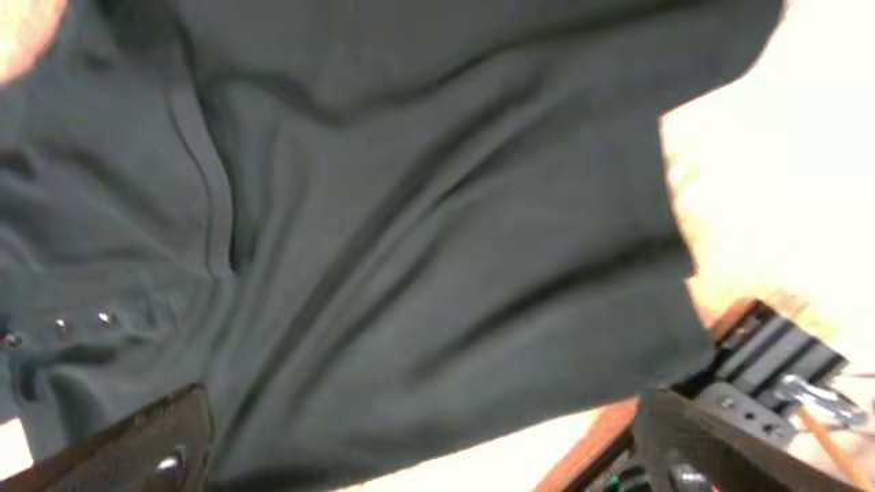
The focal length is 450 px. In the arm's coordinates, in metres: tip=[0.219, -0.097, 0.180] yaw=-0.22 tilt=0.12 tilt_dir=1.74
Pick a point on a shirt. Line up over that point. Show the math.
Shirt: at (409, 205)
Spot straight below the gripper: (448, 205)
Error right in the image ≈ -0.025 m
Error up in the image ≈ 0.000 m
Image right, in the arm's axes = (cos(yaw), sin(yaw)) = (cos(-0.22), sin(-0.22)) = (0.976, -0.218)
Image up, in the arm's axes = (-sin(yaw), cos(yaw)) = (0.218, 0.976)
Move = error right × image right + error up × image up = -0.025 × (0.976, -0.218) + 0.000 × (0.218, 0.976) = (-0.024, 0.005) m
Goal = tip + move = (0.219, -0.097) + (-0.024, 0.005) = (0.195, -0.092) m
Length of the move = √((-0.024)² + 0.005²) = 0.025 m
Lined up already (within 0.02 m)? 0.025 ≥ 0.02, so no
